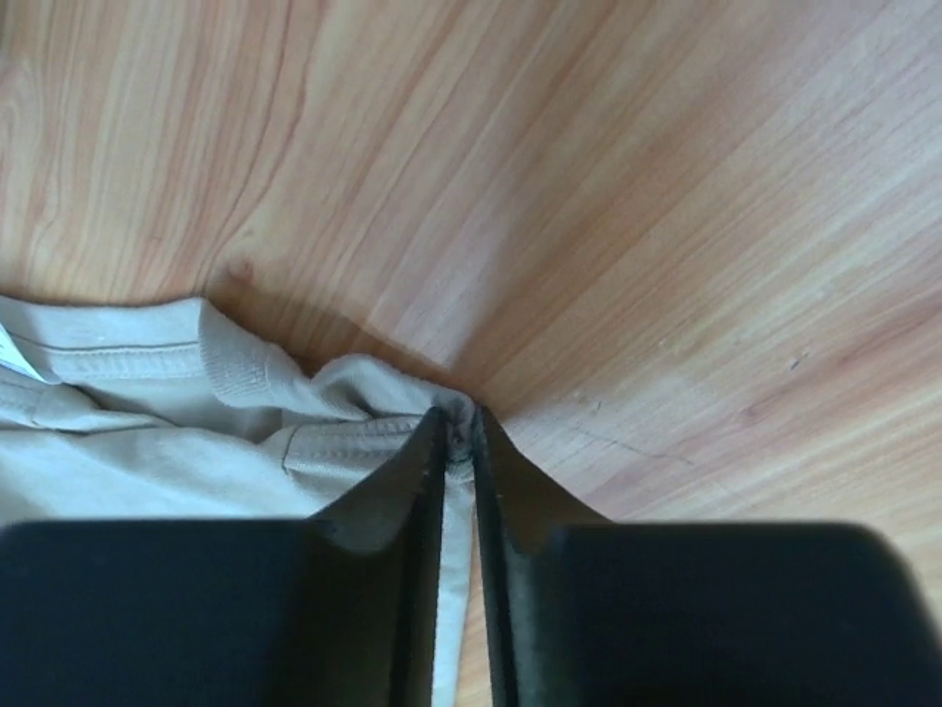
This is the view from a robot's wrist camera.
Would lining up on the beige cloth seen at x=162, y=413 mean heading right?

Nope.

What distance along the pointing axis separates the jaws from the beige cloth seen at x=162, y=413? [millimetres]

23mm forward.

